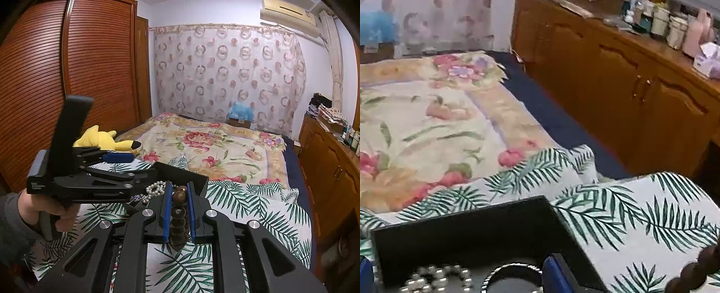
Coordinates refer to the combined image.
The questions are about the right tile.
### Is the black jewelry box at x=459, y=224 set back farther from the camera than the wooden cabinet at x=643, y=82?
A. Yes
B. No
B. No

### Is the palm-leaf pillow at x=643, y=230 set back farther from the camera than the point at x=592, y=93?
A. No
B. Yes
A. No

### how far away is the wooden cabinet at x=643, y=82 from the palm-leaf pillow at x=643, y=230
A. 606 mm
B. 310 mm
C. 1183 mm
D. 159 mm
C. 1183 mm

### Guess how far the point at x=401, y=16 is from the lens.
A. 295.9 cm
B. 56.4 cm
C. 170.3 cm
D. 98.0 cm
C. 170.3 cm

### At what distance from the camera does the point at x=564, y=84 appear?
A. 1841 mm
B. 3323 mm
A. 1841 mm

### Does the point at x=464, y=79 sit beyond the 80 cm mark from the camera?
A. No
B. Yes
B. Yes

